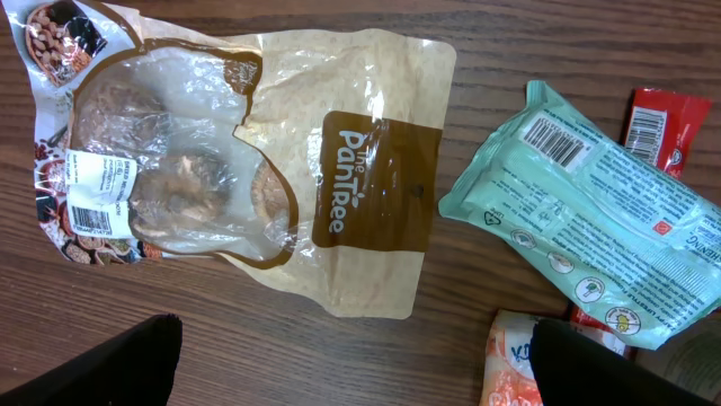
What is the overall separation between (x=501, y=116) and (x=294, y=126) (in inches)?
4.29

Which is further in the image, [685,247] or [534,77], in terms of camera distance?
[534,77]

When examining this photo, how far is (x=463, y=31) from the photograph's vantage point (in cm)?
18.9

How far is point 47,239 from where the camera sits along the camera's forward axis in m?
0.242

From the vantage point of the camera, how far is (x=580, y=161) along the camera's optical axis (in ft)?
0.552

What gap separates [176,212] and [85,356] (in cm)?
14.1

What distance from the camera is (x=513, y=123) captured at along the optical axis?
187 mm

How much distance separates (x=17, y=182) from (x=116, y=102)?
11.4 cm

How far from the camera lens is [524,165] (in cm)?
17.7

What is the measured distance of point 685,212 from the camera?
155 millimetres

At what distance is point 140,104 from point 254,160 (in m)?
0.069

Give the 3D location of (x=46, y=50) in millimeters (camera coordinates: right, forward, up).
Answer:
(-161, 187, 78)

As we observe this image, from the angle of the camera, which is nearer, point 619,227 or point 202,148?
point 619,227

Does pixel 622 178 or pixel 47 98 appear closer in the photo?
pixel 622 178

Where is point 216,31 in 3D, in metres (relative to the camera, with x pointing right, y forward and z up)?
(-0.079, 0.205, 0.096)

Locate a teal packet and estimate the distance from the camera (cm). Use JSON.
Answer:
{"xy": [585, 214], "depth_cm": 16.9}

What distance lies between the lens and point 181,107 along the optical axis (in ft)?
0.643

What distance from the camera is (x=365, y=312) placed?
21.4cm
